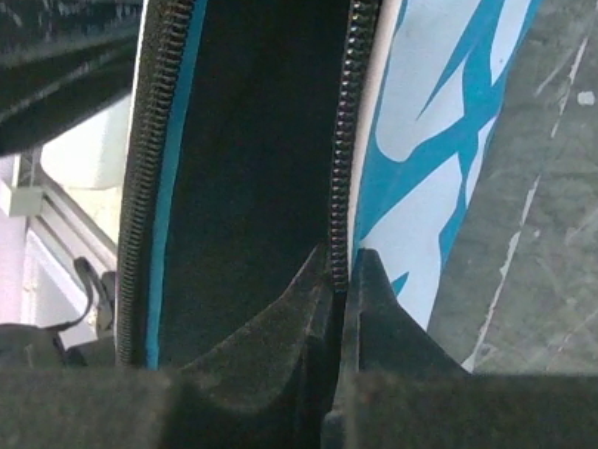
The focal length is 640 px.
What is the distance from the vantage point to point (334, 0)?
0.326ft

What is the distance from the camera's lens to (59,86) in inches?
5.99

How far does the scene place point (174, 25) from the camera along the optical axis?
10.3 cm

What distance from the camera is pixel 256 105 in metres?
0.117

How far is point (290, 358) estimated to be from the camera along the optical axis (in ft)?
0.272

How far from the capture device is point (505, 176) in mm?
276

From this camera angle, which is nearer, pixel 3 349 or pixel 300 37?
pixel 300 37

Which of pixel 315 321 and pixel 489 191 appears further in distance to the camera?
pixel 489 191

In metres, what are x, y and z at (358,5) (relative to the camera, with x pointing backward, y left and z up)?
(-0.088, -0.008, 0.031)

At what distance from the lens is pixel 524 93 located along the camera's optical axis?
26.3 cm

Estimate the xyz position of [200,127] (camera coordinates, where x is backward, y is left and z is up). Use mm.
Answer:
(-118, 18, 18)

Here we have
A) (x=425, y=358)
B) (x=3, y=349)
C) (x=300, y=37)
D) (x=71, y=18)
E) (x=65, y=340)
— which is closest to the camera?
(x=425, y=358)

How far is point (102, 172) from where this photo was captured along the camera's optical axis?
0.506 m

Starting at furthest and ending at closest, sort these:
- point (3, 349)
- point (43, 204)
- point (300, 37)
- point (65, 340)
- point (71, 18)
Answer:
point (43, 204) → point (65, 340) → point (3, 349) → point (71, 18) → point (300, 37)

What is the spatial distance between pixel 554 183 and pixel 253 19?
19.3 centimetres

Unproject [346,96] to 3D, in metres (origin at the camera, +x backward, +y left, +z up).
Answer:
(-0.096, -0.007, 0.019)

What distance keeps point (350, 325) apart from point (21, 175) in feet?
2.190

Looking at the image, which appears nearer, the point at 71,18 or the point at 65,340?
the point at 71,18

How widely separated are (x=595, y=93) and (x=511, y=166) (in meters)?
0.049

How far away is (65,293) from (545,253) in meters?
0.525

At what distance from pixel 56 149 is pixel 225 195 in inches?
16.03

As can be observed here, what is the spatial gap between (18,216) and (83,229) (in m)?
0.142

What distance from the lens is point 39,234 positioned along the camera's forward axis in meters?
0.713
